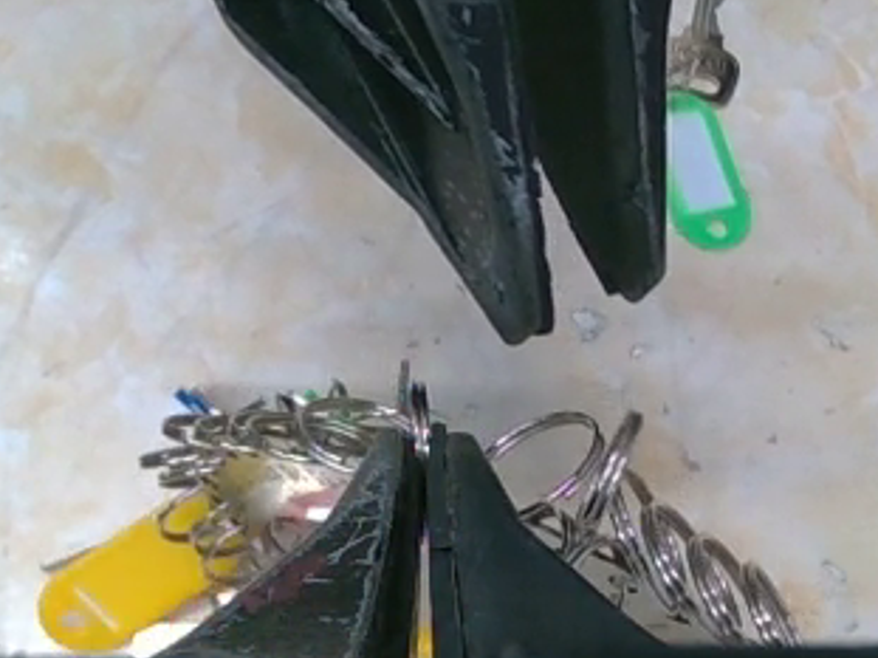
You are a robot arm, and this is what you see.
(1) Which way, right or left, is the correct direction to pan the camera to centre the green tag at <710, 207>?
(A) right
(B) left
Solution: (A)
(2) Turn this picture upside down. Is the green tag at <710, 207> then on the right or left of the yellow-tagged key at <134, 580>?
(A) right
(B) left
Solution: (B)
(3) Suppose the photo fades out column by column, beginning on the left. Is the yellow-tagged key at <134, 580> gone before the middle of the picture?
(A) no
(B) yes
Solution: (B)
